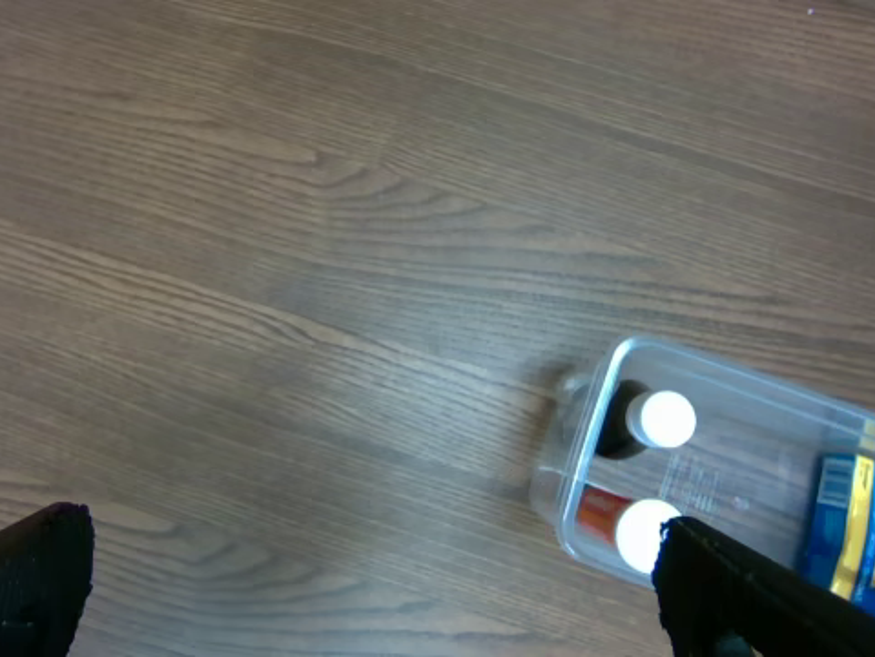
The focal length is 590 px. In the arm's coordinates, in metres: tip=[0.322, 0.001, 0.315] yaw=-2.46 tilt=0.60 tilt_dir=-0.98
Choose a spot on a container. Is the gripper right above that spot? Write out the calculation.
Container: pixel (737, 477)
Spot straight below the gripper: (342, 443)
Error right in the image: about 0.286 m
Error up in the image: about -0.024 m
Image right, in the arm's axes = (cos(yaw), sin(yaw)) = (cos(-2.46), sin(-2.46)) = (-0.777, -0.630)
Image up, in the arm's axes = (-sin(yaw), cos(yaw)) = (0.630, -0.777)
Move = error right * image right + error up * image up = 0.286 * (-0.777, -0.630) + (-0.024) * (0.630, -0.777) = (-0.237, -0.162) m
Goal = tip + move = (0.322, 0.001) + (-0.237, -0.162) = (0.085, -0.161) m
Distance to move = sqrt((-0.237)^2 + (-0.162)^2) = 0.287 m
Lined up (within 0.02 m)? 0.287 >= 0.02, so no
